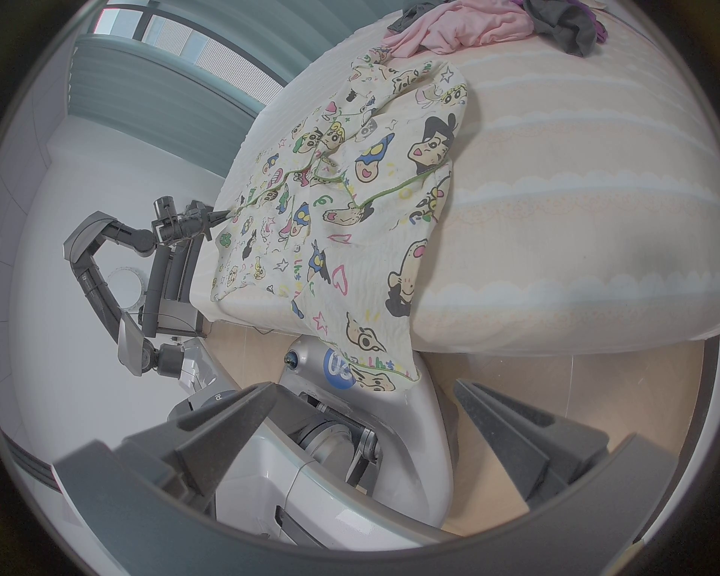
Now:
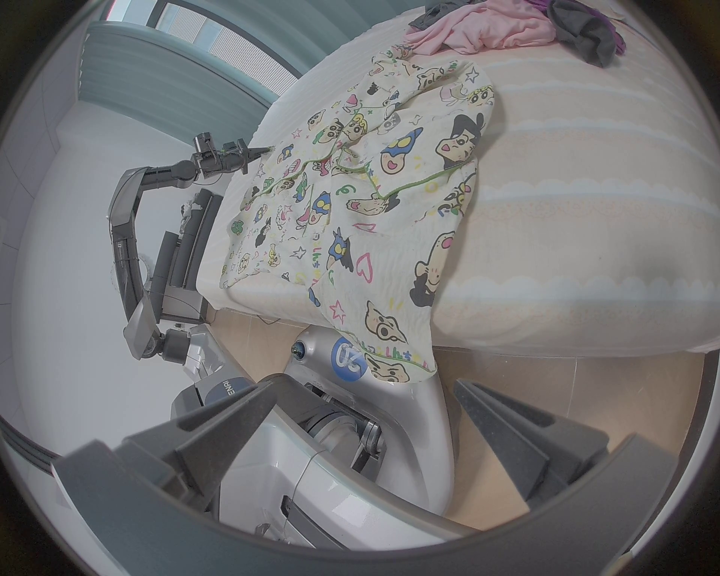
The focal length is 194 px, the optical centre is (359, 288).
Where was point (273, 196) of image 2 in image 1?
[258, 208]
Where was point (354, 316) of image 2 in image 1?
[335, 327]
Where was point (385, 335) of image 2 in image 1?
[366, 346]
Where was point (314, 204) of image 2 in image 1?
[295, 215]
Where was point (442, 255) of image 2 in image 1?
[414, 264]
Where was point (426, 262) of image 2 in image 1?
[399, 272]
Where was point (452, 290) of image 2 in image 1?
[428, 299]
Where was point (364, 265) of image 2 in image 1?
[339, 277]
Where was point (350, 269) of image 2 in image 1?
[328, 281]
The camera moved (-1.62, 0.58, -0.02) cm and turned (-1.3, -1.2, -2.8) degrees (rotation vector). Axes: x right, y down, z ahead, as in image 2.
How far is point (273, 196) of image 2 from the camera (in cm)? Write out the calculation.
Same point in image 1: (258, 208)
Lens distortion: too large to triangulate
Estimated depth ~ 36.8 cm
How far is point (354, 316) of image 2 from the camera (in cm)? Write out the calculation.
Same point in image 1: (335, 327)
Lens distortion: small
With the camera's turn undone = (335, 327) rotated by (1.3, 1.2, 2.8) degrees = (337, 321)
Shift in x = 337 - 354 = -17 px
Pixels from centre = 337 - 359 = -22 px
Depth = (focal length * move right - pixels from centre * move ahead) / shift = (194 * (-1.62) - (-22) * (-0.02)) / (-17) = (-314.28 - 0.44) / (-17) = -314.72 / (-17) = 18.5 cm
